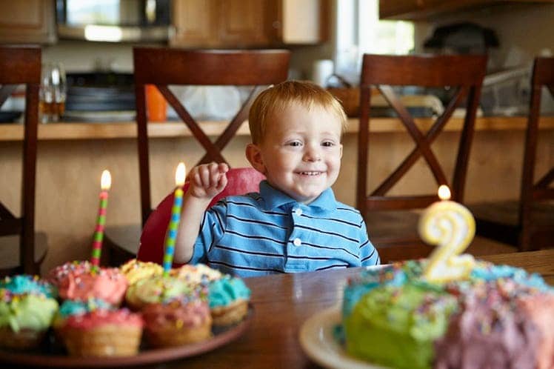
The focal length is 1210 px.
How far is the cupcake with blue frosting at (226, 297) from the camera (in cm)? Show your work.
Edges: (228, 275), (228, 325)
Actual span ≈ 4.7 cm
Span in the image = 325 − 275 = 50 px
Depth = focal length × actual span ÷ span in the image = 1210 × 4.7 ÷ 50 = 113.7 cm
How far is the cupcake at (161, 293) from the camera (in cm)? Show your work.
Edges: (125, 301), (188, 282)
Actual span ≈ 6.2 cm
Span in the image = √((188 − 125)² + (301 − 282)²) = 66 px
Depth = focal length × actual span ÷ span in the image = 1210 × 6.2 ÷ 66 = 113.7 cm
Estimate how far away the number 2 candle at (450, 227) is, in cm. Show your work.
Edges: (441, 185), (453, 280)
Actual span ≈ 8.7 cm
Span in the image = √((453 − 441)² + (280 − 185)²) = 96 px
Depth = focal length × actual span ÷ span in the image = 1210 × 8.7 ÷ 96 = 109.7 cm
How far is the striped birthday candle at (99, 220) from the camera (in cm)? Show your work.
Edges: (107, 169), (94, 271)
Actual span ≈ 10.2 cm
Span in the image = √((107 − 94)² + (271 − 169)²) = 103 px
Depth = focal length × actual span ÷ span in the image = 1210 × 10.2 ÷ 103 = 119.8 cm
